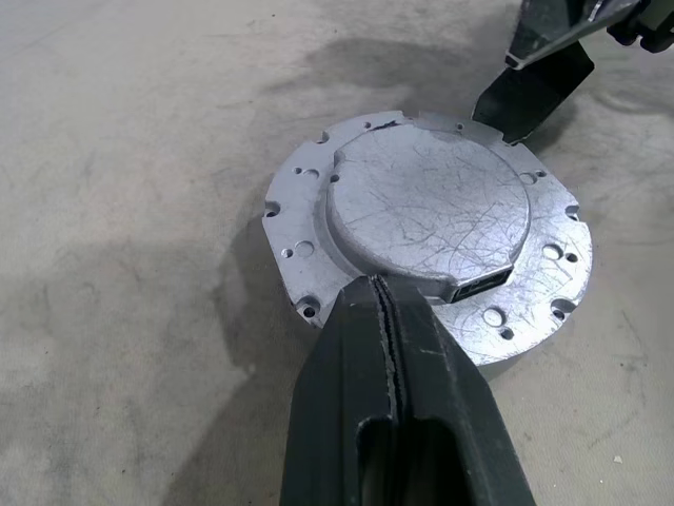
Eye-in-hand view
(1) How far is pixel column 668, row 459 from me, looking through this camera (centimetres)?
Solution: 11.7 cm.
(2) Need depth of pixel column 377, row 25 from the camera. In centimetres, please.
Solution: 25.6 cm.
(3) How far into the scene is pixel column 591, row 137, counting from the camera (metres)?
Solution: 0.195 m.
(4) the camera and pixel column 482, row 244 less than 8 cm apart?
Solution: No.
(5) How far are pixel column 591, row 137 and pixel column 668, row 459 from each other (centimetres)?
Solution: 14.1 cm.
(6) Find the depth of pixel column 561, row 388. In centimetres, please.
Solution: 12.9 cm.
